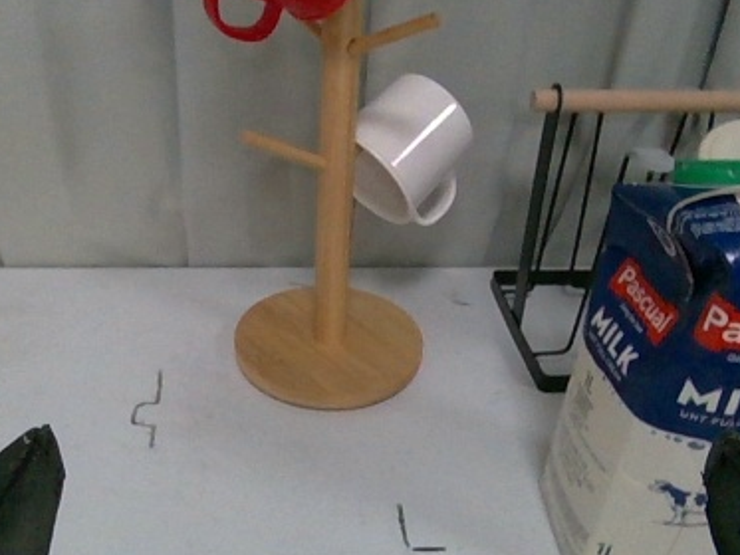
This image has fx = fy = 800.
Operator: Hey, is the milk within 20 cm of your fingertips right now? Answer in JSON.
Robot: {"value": false}
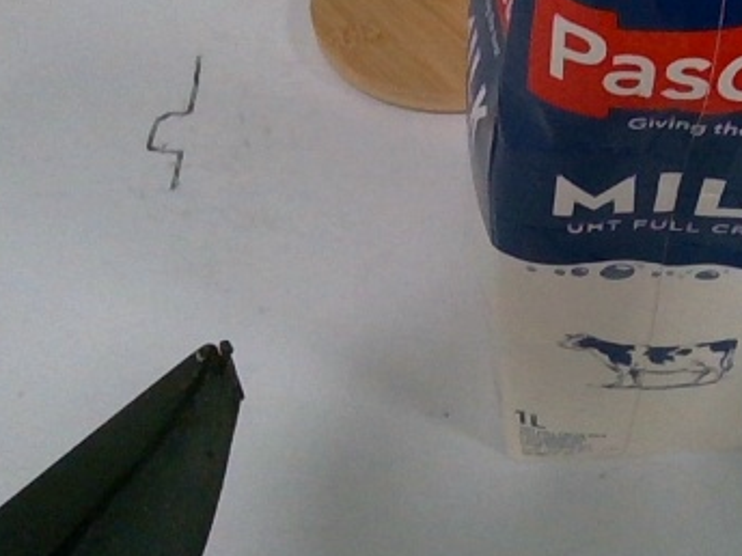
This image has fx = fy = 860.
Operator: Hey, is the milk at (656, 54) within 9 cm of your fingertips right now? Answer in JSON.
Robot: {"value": true}
